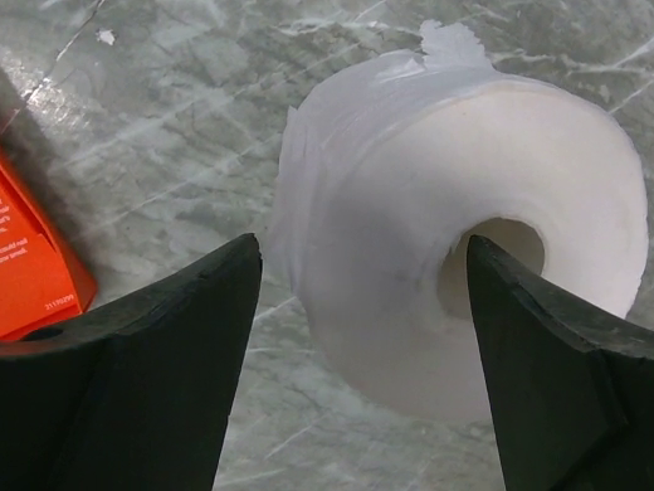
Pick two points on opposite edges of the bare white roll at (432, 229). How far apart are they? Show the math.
Real span ≈ 9.8 cm
Edges: (310, 321), (595, 107)
Span in pixels = √((595 − 310)² + (321 − 107)²) = 356 px
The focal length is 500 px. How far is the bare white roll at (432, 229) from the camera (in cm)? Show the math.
Distance from the camera = focal length × real span ÷ span in pixels = 500 × 9.8 ÷ 356 = 13.8 cm
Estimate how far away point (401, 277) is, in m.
0.14
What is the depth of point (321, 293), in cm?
13.2
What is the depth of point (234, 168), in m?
0.22
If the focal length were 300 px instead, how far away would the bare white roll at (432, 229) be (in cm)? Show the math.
Distance from the camera = focal length × real span ÷ span in pixels = 300 × 9.8 ÷ 356 = 8.3 cm
